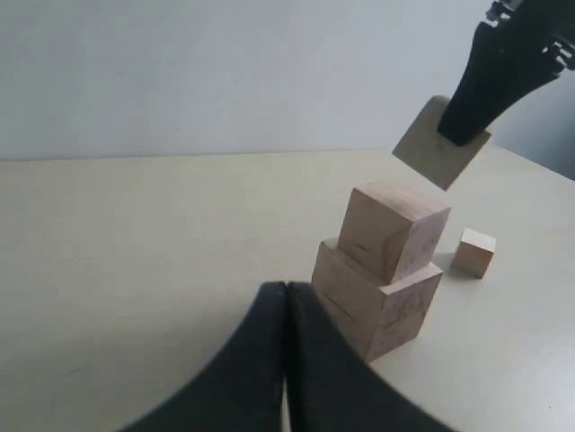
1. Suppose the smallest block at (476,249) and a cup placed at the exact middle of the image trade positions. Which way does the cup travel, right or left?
right
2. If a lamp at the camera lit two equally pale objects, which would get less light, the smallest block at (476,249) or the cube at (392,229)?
the smallest block
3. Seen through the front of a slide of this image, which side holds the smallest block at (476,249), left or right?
right
